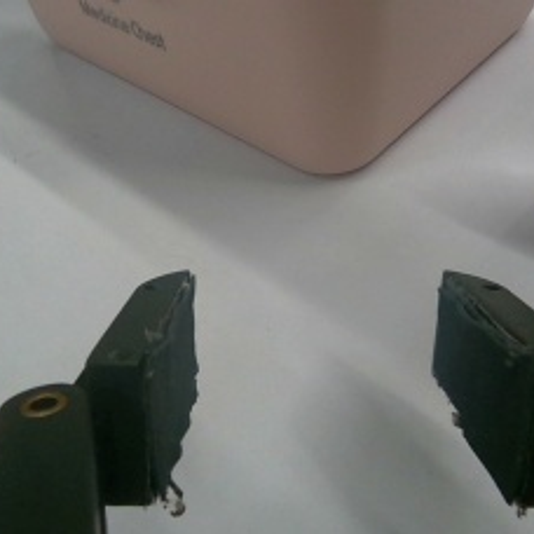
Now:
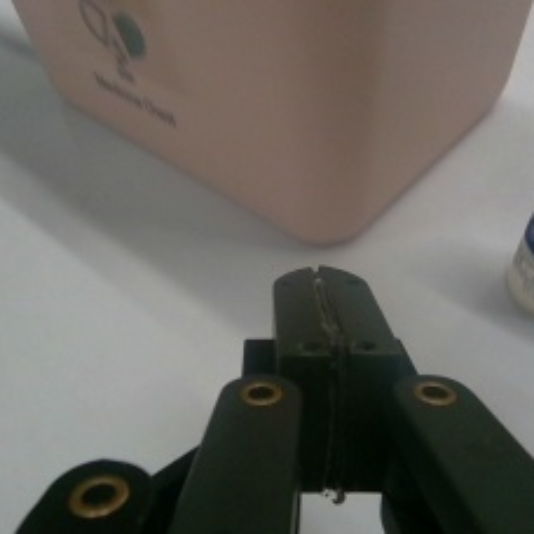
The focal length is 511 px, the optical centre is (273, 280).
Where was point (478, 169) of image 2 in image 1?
[506, 93]
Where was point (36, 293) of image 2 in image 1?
[18, 236]
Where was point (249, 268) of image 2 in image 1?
[248, 203]
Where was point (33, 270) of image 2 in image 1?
[16, 212]
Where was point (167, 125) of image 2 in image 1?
[157, 49]
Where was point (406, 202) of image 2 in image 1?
[423, 130]
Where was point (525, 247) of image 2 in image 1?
out of view
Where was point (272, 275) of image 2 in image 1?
[274, 209]
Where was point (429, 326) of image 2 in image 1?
[451, 259]
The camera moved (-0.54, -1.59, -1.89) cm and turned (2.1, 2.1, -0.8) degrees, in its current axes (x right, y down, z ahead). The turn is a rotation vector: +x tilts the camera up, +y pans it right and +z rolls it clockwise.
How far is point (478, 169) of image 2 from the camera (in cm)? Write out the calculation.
Same point in image 1: (506, 93)
Lens distortion: small
Without the rotation = (506, 93) rotated by (-2.1, -2.1, 0.8) degrees = (483, 120)
Shift in y = 120 − 169 = -49 px
Pixels from centre = 120 − 280 = -160 px
Depth = (focal length × move down − pixels from centre × move ahead) / shift = (511 × (-1.59) − (-160) × (-1.89)) / (-49) = (-812.49 − 302.4) / (-49) = -1114.89 / (-49) = 22.8 cm
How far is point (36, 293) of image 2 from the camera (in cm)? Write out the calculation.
Same point in image 1: (18, 236)
Lens distortion: small
Without the rotation = (18, 236) rotated by (-2.1, -2.1, 0.8) degrees = (-5, 250)
Shift in y = 250 − 293 = -43 px
Pixels from centre = 250 − 280 = -30 px
Depth = (focal length × move down − pixels from centre × move ahead) / shift = (511 × (-1.59) − (-30) × (-1.89)) / (-43) = (-812.49 − 56.7) / (-43) = -869.19 / (-43) = 20.2 cm
